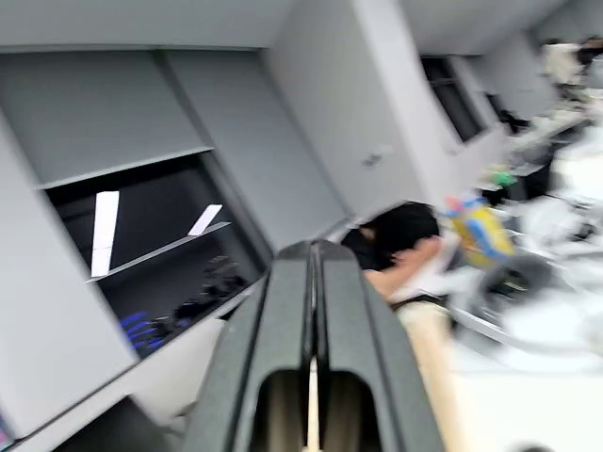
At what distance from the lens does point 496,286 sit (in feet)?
1.787

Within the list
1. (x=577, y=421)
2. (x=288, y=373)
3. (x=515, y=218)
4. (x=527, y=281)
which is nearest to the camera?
(x=288, y=373)

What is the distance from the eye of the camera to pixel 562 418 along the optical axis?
31.8 centimetres

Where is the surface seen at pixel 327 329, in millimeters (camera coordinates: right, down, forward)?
(4, 20, 62)

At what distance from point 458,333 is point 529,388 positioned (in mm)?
201

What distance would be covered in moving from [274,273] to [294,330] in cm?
1.8

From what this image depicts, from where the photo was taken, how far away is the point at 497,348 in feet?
1.581

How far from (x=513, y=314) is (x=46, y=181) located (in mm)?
2326

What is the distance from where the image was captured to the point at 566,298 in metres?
0.489

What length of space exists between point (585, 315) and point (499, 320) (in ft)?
0.390

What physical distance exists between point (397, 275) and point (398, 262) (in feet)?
0.338

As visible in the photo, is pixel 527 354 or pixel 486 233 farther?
pixel 486 233

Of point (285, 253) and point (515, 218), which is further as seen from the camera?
point (515, 218)

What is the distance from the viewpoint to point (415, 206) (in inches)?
45.88

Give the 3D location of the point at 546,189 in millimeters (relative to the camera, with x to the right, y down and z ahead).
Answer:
(849, -174, 1013)

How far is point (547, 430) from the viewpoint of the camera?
315 mm

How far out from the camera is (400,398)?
0.052 m

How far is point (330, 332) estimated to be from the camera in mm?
61

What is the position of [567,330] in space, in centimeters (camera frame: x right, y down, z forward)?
(39.3, 13.8, 42.8)

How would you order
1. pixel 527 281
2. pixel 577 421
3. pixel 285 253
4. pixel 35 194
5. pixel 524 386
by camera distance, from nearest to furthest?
pixel 285 253 < pixel 577 421 < pixel 524 386 < pixel 527 281 < pixel 35 194

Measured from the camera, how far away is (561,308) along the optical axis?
474 mm

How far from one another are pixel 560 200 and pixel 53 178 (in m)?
2.500

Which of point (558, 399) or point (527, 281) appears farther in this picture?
point (527, 281)
